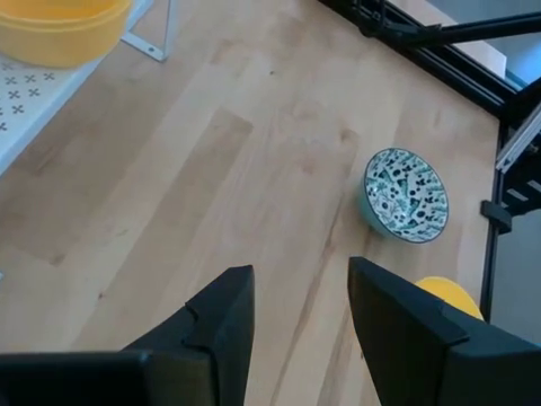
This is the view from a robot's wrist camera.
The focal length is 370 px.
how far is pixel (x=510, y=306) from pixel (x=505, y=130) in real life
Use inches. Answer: 50.1 in
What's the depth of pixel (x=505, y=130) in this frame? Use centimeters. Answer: 64.7 cm
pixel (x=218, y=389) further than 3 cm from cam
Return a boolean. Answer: True
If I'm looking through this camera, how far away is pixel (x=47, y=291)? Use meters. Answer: 0.314 m
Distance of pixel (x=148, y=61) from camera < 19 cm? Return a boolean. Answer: False
